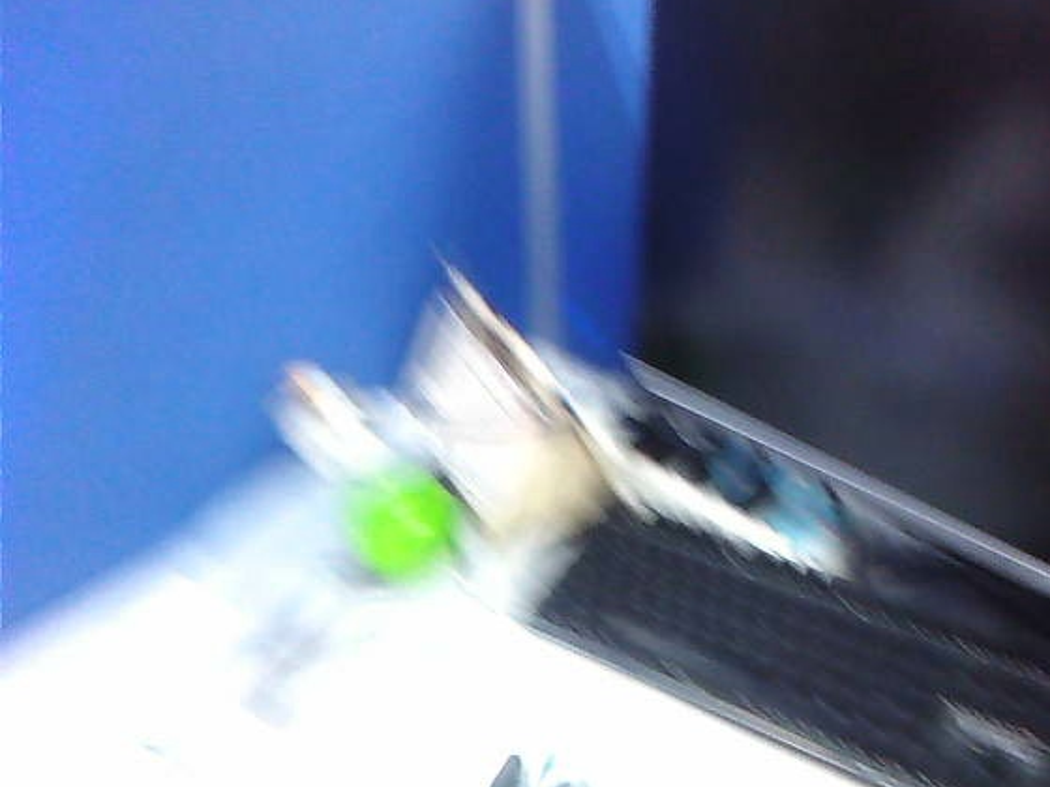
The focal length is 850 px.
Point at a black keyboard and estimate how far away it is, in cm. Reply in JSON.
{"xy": [1009, 746], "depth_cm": 51.1}
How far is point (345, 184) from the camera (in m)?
0.661
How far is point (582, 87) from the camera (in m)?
0.754
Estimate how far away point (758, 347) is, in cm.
55.0
